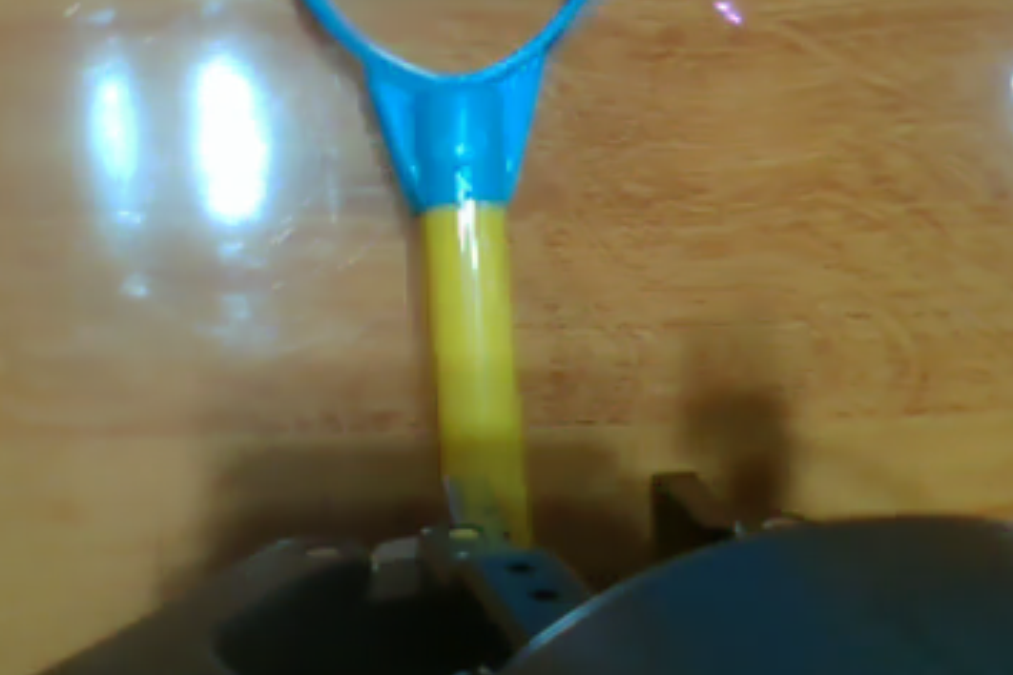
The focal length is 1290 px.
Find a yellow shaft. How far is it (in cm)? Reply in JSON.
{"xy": [465, 227], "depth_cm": 30.3}
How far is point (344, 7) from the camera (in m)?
0.318
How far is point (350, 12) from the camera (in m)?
0.318
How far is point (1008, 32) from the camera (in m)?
0.331
